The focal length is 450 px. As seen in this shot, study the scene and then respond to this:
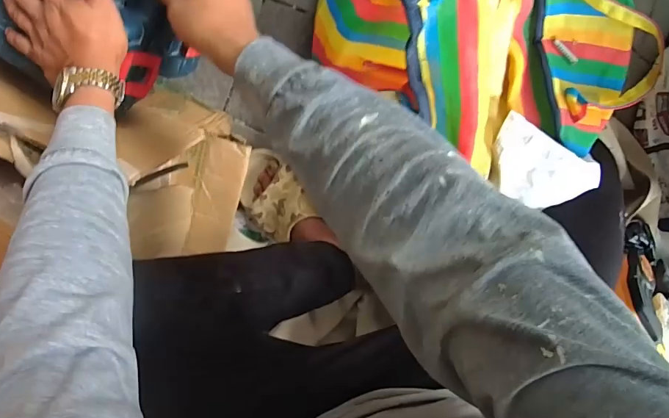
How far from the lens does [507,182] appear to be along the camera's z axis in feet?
1.684

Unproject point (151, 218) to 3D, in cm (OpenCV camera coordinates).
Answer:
(-21.7, 1.3, 51.0)

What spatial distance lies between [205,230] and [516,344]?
54.0cm

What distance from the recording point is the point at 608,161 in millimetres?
566

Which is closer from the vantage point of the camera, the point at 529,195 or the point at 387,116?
the point at 387,116

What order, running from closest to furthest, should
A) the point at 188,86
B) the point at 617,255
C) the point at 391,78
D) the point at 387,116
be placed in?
the point at 387,116 < the point at 391,78 < the point at 617,255 < the point at 188,86

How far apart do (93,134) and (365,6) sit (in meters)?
0.306

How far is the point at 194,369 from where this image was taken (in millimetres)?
436

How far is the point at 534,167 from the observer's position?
50.6 centimetres

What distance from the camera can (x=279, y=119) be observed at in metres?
0.328

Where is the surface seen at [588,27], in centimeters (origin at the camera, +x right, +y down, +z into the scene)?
(34.6, -21.3, 48.4)

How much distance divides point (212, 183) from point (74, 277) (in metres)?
0.393

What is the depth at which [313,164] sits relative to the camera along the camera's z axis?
31.5cm

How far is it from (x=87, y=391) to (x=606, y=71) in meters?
0.656

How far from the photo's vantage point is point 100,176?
305 mm

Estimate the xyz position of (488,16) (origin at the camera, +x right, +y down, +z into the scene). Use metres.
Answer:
(0.155, -0.171, 0.381)

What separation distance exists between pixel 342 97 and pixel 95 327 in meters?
0.227

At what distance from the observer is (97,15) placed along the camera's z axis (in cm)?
34.1

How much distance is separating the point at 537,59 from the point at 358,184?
372 millimetres

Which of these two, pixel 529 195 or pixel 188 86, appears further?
pixel 188 86

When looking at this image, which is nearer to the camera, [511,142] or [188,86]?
[511,142]

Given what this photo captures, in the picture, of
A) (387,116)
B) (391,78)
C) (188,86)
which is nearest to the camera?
(387,116)

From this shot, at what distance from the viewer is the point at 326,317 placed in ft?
2.604
